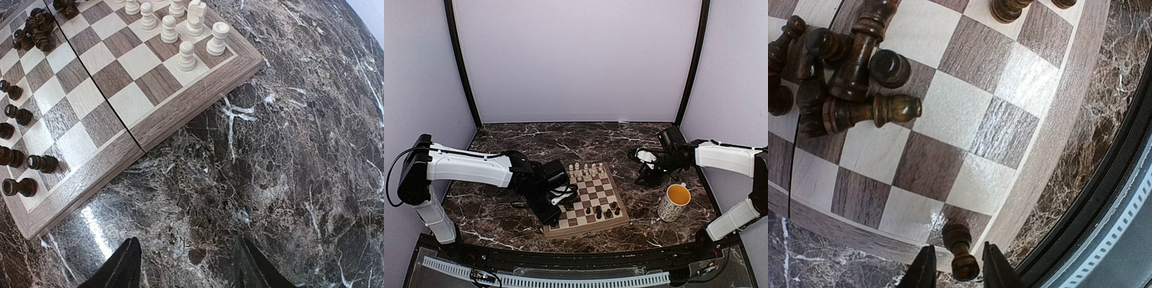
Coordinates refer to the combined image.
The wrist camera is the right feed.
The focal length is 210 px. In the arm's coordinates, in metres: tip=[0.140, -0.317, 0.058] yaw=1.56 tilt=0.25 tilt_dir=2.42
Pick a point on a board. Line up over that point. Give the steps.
Board: at (949, 108)
Spot straight below the gripper: (960, 253)
Error right in the image ≈ -0.002 m
Error up in the image ≈ 0.068 m
Image right, in the arm's axes = (cos(yaw), sin(yaw)) = (cos(1.56), sin(1.56)) = (0.011, 1.000)
Image up, in the arm's axes = (-sin(yaw), cos(yaw)) = (-1.000, 0.011)
Move = error right × image right + error up × image up = -0.002 × (0.011, 1.000) + 0.068 × (-1.000, 0.011) = (-0.068, -0.001) m
Goal = tip + move = (0.140, -0.317) + (-0.068, -0.001) = (0.072, -0.318) m
Distance to move = √((-0.068)² + (-0.001)²) = 0.068 m
Lined up to begin with (within 0.02 m)? 0.068 ≥ 0.02, so no
